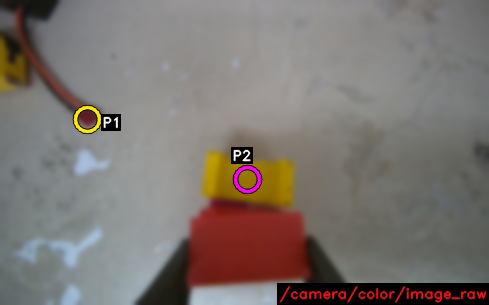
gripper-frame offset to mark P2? 4 millimeters right, 15 millimeters up and 41 millimeters forward
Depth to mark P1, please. approximately 153 millimeters
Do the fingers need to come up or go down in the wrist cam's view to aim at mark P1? up
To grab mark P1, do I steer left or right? left
